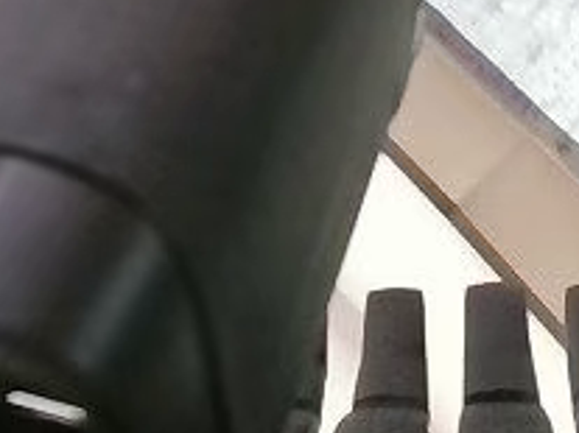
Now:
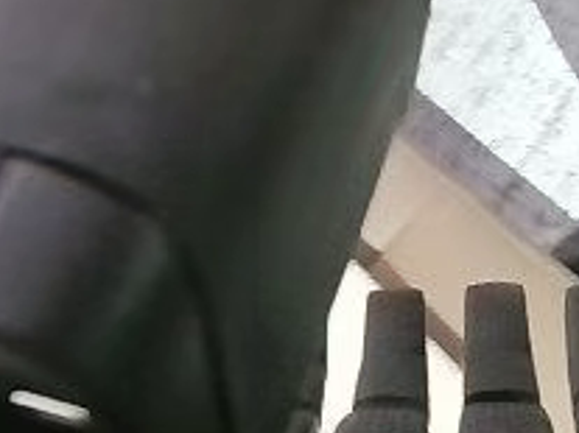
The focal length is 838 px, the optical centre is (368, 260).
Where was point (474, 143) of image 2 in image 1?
[525, 101]
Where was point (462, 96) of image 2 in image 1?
[517, 51]
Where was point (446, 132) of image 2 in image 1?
[495, 88]
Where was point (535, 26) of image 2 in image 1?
out of view
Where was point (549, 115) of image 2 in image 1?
out of view
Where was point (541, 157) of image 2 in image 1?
out of view
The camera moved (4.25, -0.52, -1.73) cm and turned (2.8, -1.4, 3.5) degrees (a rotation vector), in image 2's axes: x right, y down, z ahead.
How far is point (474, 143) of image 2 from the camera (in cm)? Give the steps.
Same point in image 1: (525, 101)
Lens distortion: small
With the camera's turn undone = (525, 101) rotated by (-2.8, 1.4, -3.5) degrees = (536, 133)
Parallax in x = 536 − 474 = 62 px
Pixels from centre = 536 − 368 = 168 px
Depth = (focal length × move right − pixels from centre × move ahead) ÷ parallax = (838 × 4.25 − 168 × (-1.73)) ÷ 62 = (3561.5 − (-290.64)) ÷ 62 = 3852.14 ÷ 62 = 62.1 cm
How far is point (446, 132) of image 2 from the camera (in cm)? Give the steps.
Same point in image 1: (495, 88)
Lens distortion: small
With the camera's turn undone = (495, 88) rotated by (-2.8, 1.4, -3.5) degrees = (505, 122)
Parallax in x = 505 − 446 = 59 px
Pixels from centre = 505 − 368 = 137 px
Depth = (focal length × move right − pixels from centre × move ahead) ÷ parallax = (838 × 4.25 − 137 × (-1.73)) ÷ 59 = (3561.5 − (-237.01)) ÷ 59 = 3798.51 ÷ 59 = 64.4 cm
